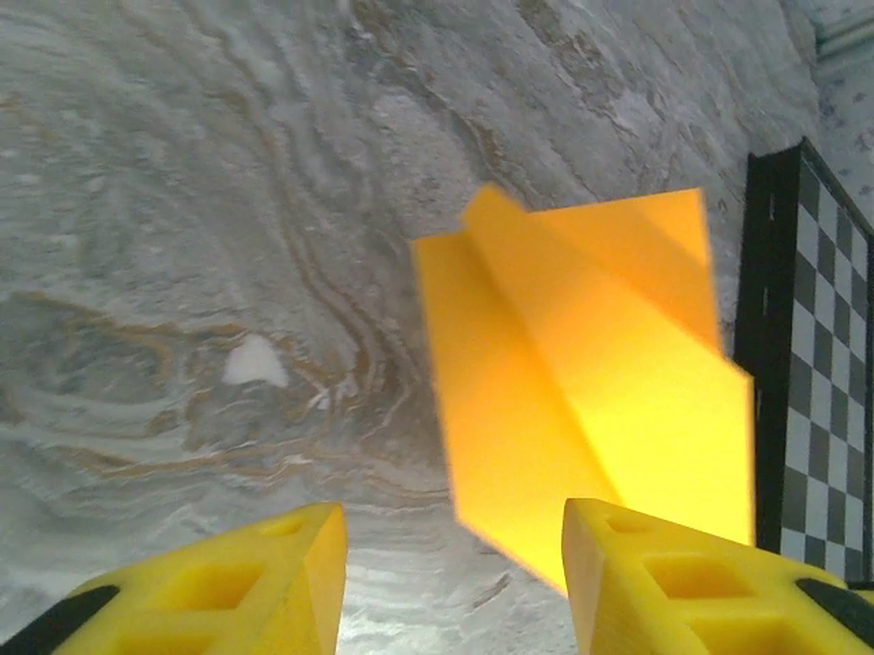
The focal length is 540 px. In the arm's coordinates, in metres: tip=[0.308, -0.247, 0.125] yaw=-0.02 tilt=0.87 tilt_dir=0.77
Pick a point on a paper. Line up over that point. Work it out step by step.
Paper: pixel (587, 369)
Going straight down, the gripper lands at: (239, 466)
Offset right in the image ~ 0.078 m
Offset up in the image ~ 0.033 m
Image right, in the arm's axes = (cos(yaw), sin(yaw)) = (cos(-0.02), sin(-0.02)) = (1.000, -0.020)
Image up, in the arm's axes = (-sin(yaw), cos(yaw)) = (0.020, 1.000)
Move = offset right * image right + offset up * image up = 0.078 * (1.000, -0.020) + 0.033 * (0.020, 1.000) = (0.079, 0.031) m
Goal = tip + move = (0.308, -0.247) + (0.079, 0.031) = (0.387, -0.216) m
Distance to move = sqrt(0.079**2 + 0.031**2) = 0.085 m
Lined up already (within 0.02 m)? 0.085 >= 0.02, so no
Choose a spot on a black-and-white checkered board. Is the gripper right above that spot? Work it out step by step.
Black-and-white checkered board: pixel (806, 341)
Going straight down, the gripper lands at: (239, 466)
Offset right in the image ~ 0.389 m
Offset up in the image ~ 0.064 m
Image right, in the arm's axes = (cos(yaw), sin(yaw)) = (cos(-0.02), sin(-0.02)) = (1.000, -0.020)
Image up, in the arm's axes = (-sin(yaw), cos(yaw)) = (0.020, 1.000)
Move = offset right * image right + offset up * image up = 0.389 * (1.000, -0.020) + 0.064 * (0.020, 1.000) = (0.390, 0.056) m
Goal = tip + move = (0.308, -0.247) + (0.390, 0.056) = (0.698, -0.191) m
Distance to move = sqrt(0.390**2 + 0.056**2) = 0.394 m
Lined up (within 0.02 m)? 0.394 >= 0.02, so no
